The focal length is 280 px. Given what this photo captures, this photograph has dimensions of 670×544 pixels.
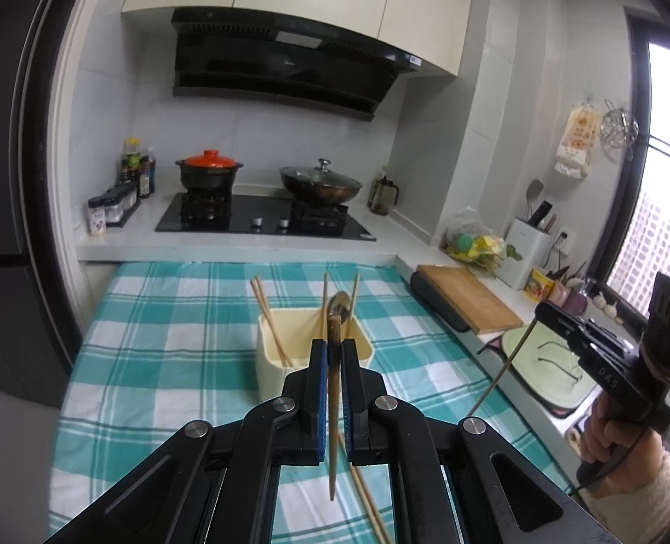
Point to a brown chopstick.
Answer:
(332, 431)

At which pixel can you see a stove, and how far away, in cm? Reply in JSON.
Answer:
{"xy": [264, 222], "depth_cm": 92.2}

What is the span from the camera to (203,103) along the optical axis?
94.0cm

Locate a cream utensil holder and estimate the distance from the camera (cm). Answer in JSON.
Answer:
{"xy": [271, 362], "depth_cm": 34.4}

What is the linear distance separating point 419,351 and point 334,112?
42.28 inches

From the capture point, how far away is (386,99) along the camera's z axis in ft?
3.883

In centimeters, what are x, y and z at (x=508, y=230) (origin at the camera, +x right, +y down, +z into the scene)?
(67.4, -16.1, 95.1)

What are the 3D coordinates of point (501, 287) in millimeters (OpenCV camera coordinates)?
(607, 56, 906)

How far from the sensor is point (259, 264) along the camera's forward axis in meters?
0.781

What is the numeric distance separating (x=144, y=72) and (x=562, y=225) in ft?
5.840

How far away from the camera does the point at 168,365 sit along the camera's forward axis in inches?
16.40

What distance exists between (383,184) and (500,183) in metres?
0.541

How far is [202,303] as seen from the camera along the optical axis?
585 mm

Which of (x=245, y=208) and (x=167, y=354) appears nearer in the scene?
(x=167, y=354)

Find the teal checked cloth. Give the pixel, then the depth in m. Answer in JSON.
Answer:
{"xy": [172, 339], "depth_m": 0.472}

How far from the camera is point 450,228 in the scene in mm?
1029

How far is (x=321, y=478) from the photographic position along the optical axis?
31.8cm

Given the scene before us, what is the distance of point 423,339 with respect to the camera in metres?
0.651

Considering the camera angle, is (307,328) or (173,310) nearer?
(307,328)

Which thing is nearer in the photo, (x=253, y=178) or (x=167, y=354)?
(x=167, y=354)

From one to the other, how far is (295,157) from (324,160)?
0.886ft

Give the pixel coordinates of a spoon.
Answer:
(340, 305)
